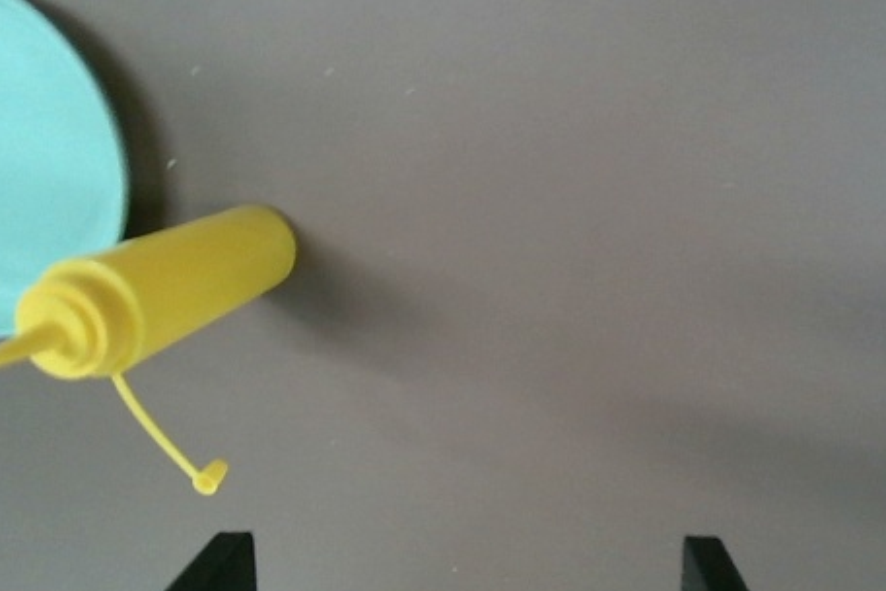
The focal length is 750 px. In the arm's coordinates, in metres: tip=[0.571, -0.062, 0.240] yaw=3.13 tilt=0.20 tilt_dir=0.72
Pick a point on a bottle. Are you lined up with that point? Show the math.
Bottle: pixel (148, 294)
Spot straight below the gripper: (570, 281)
Offset right in the picture ~ -0.153 m
Offset up in the picture ~ 0.023 m
Picture right, in the arm's axes = (cos(yaw), sin(yaw)) = (cos(3.13), sin(3.13)) = (-1.000, 0.012)
Picture up, in the arm's axes = (-sin(yaw), cos(yaw)) = (-0.012, -1.000)
Move = offset right * picture right + offset up * picture up = -0.153 * (-1.000, 0.012) + 0.023 * (-0.012, -1.000) = (0.153, -0.025) m
Goal = tip + move = (0.571, -0.062) + (0.153, -0.025) = (0.724, -0.087) m
Length of the move = sqrt(0.153**2 + (-0.025)**2) = 0.155 m
Lined up (within 0.02 m)? 0.155 >= 0.02, so no
